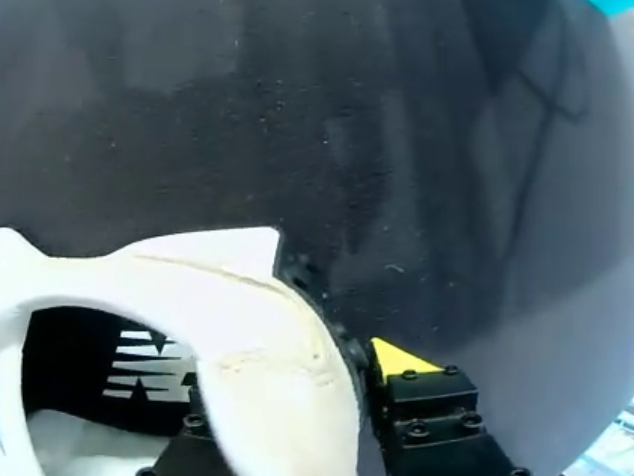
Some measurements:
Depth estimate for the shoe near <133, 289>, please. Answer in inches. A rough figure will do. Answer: Estimated at 3 inches.
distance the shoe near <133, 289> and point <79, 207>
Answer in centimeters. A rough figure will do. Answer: Looks like 10 centimeters.
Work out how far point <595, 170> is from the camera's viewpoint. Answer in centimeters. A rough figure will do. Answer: About 21 centimeters.
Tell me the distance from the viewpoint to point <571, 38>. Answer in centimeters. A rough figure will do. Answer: About 20 centimeters from the camera.
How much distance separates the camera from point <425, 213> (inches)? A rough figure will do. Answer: I'd say 7 inches.
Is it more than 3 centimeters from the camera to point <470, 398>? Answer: Yes
